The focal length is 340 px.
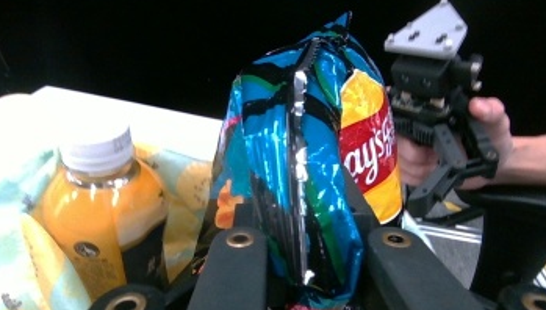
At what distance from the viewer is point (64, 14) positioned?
3.929 feet

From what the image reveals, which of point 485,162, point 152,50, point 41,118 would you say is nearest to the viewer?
point 485,162

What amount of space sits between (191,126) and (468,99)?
13.42 inches

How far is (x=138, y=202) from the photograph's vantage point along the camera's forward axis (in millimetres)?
158

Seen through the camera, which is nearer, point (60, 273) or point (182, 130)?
point (60, 273)

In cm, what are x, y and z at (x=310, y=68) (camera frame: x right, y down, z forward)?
(1.1, -2.6, 10.4)

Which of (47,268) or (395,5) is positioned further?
(395,5)

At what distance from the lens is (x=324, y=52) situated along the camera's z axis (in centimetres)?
11.7

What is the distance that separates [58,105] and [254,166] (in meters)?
0.487

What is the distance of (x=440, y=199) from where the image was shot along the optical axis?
229mm

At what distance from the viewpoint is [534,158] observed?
1.137 feet

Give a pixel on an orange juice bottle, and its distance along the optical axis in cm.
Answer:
(94, 204), 15.1 cm

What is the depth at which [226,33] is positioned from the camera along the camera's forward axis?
1.120m

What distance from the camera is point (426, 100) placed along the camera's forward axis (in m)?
0.285

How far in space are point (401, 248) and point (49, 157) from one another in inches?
7.28

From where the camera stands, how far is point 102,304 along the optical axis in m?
0.059

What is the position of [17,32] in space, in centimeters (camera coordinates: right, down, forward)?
(-91.9, -44.2, 120.7)

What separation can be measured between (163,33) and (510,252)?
1.133 meters
